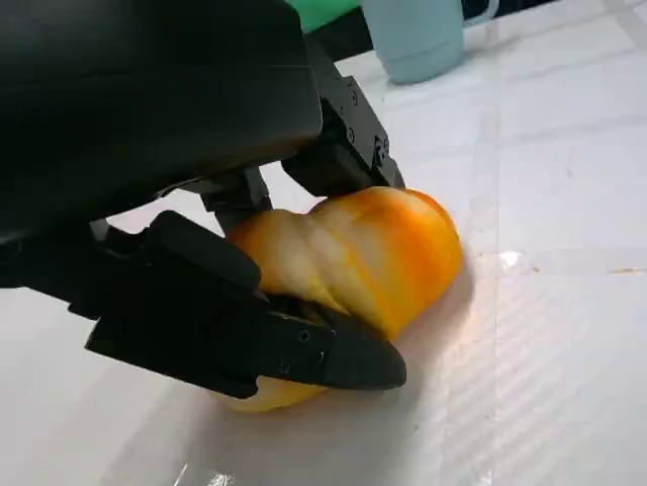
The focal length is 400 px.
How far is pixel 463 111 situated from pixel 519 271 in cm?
16.3

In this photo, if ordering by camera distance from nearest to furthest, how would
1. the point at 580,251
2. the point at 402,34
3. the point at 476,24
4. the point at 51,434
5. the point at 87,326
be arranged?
the point at 580,251 < the point at 51,434 < the point at 87,326 < the point at 402,34 < the point at 476,24

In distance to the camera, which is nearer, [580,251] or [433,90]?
[580,251]

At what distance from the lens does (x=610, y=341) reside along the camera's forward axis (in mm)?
121

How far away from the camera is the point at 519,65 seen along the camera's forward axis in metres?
0.302

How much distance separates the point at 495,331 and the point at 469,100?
0.677 ft

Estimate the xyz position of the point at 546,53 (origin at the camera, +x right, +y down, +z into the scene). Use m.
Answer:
(0.166, -0.146, 0.300)

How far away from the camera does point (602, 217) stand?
159mm

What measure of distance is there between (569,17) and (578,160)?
0.229 m

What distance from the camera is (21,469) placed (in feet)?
0.580

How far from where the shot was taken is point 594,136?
201 mm

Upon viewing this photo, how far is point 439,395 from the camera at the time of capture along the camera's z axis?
0.130 metres

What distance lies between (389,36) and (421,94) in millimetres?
56

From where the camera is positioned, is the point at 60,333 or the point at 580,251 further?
the point at 60,333

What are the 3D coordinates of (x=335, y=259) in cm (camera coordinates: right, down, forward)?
(0.2, 0.5, 12.9)

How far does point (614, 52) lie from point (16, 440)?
0.414 m

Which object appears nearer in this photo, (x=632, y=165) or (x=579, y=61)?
(x=632, y=165)

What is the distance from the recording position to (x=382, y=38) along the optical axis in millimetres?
341

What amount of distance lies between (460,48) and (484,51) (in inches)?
0.92

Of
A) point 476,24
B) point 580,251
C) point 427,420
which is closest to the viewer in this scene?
point 427,420

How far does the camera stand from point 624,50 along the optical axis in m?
0.258

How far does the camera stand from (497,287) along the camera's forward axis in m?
0.154

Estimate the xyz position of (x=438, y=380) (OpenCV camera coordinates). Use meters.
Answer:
(0.037, 0.046, 0.134)
